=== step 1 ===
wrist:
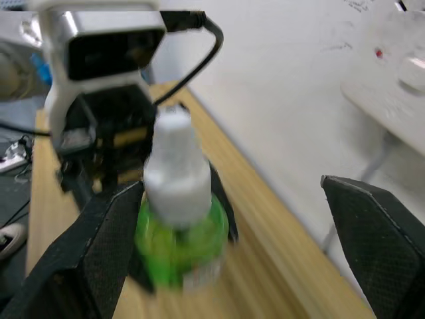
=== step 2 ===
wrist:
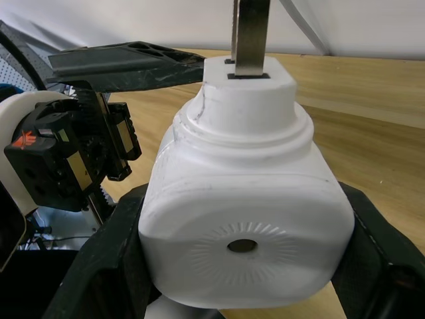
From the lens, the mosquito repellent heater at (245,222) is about 6.1 cm away.
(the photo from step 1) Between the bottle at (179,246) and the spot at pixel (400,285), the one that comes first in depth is the spot at pixel (400,285).
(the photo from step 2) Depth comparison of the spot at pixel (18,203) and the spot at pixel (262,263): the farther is the spot at pixel (18,203).
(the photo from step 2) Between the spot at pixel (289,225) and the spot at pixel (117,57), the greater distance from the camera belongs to the spot at pixel (117,57).
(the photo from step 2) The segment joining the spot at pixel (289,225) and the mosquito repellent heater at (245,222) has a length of 1.1 cm.
